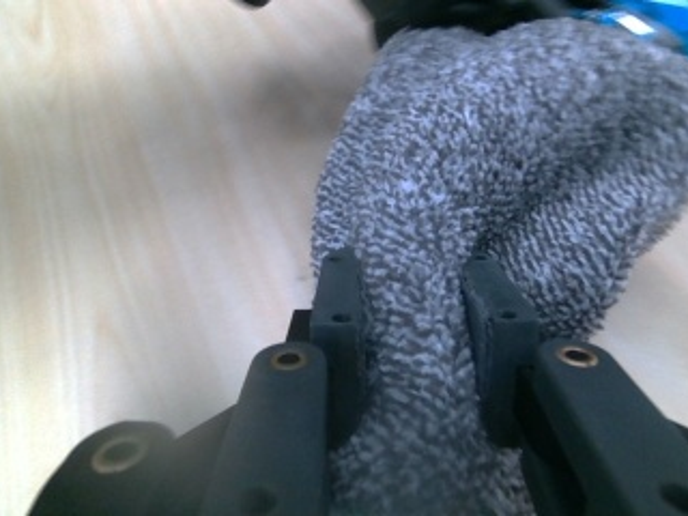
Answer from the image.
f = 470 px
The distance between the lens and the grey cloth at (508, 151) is 0.094 m.
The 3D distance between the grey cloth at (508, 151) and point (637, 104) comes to 0.028 m.
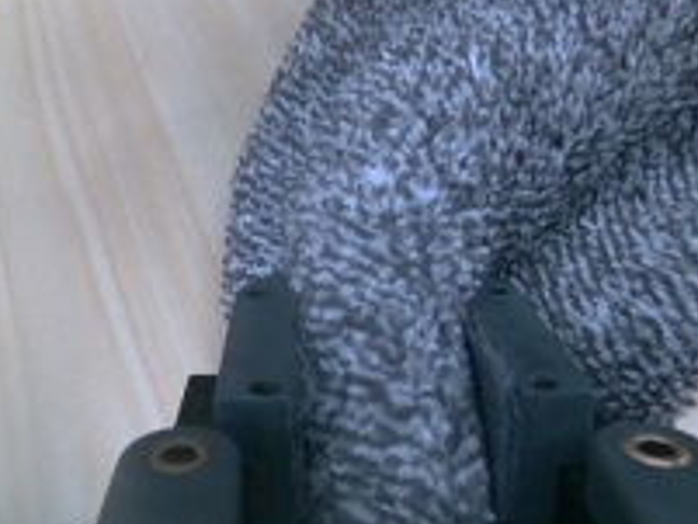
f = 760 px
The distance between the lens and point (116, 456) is 0.142 m.
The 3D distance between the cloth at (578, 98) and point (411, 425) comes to 0.047 m.
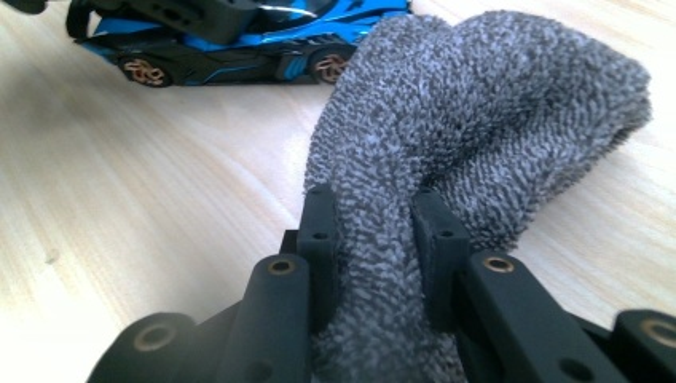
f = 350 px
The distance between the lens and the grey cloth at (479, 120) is 0.092 m.
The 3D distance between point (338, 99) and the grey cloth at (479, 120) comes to 0.046 m.
